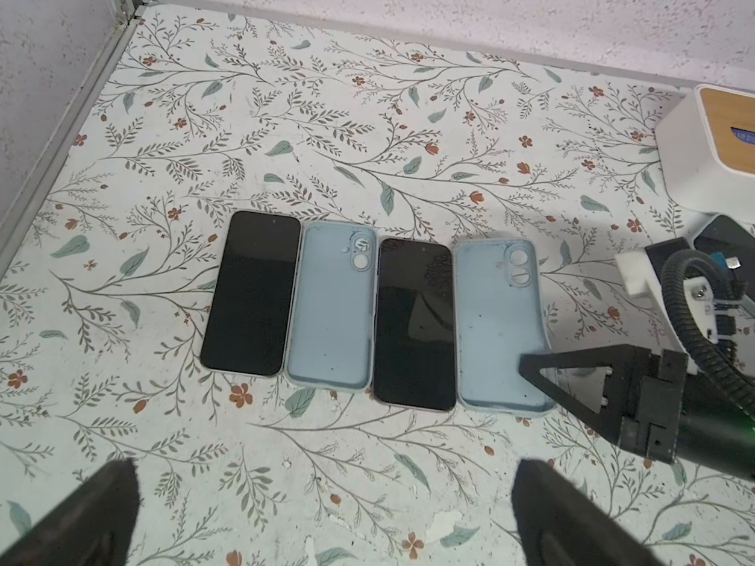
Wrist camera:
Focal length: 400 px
How far to the left or right of where the gripper is pointing is the phone at column 418, row 324? Reply in plain English.
Answer:
Seen from the wrist camera, the phone at column 418, row 324 is offset from the fingertips by 0.077 meters right.
In the direction the fingers point, how far is the phone at column 418, row 324 ahead of the jaws? Reply in plain English.
Answer:
Projected onto the approach axis, the distance from the fingertips to the phone at column 418, row 324 comes to 0.231 meters.
